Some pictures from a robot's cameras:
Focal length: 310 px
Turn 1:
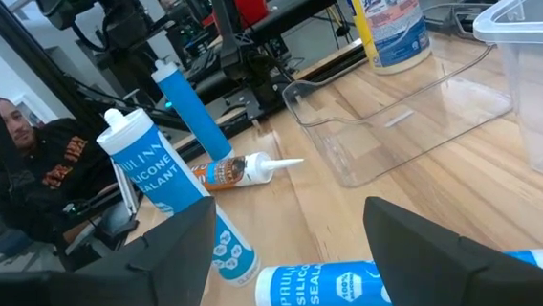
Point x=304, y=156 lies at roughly 50 cm from the camera.
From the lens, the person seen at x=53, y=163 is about 138 cm away.
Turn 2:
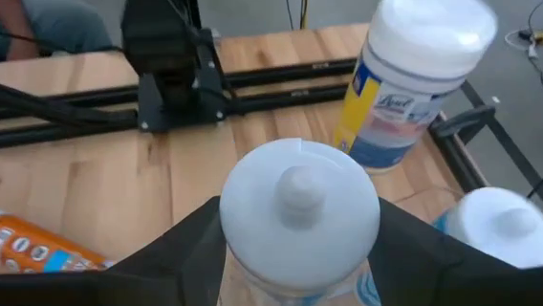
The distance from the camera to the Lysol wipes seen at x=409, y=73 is 28 cm.
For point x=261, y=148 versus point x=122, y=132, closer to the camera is point x=261, y=148.
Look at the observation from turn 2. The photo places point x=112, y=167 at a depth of 42 cm.
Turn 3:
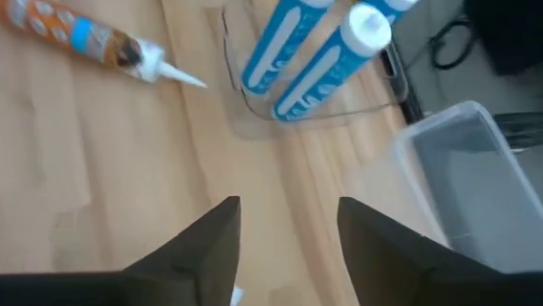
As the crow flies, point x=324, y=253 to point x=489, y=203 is 26 cm.
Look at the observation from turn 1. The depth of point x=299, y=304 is 25 cm.
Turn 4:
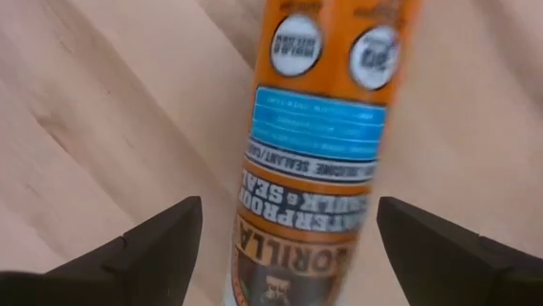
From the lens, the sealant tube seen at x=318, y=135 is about 9 cm away.
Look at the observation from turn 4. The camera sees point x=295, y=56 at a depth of 9 cm.
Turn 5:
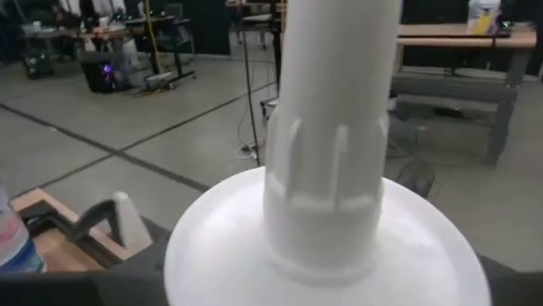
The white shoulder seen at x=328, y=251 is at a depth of 6 cm.
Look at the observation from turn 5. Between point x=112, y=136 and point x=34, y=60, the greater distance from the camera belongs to point x=34, y=60.
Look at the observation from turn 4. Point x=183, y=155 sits 14 cm from the camera.
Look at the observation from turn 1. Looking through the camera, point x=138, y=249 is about 7 cm away.
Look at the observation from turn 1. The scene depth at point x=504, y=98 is 38 cm.
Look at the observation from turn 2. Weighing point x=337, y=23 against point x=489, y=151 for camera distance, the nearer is point x=489, y=151.
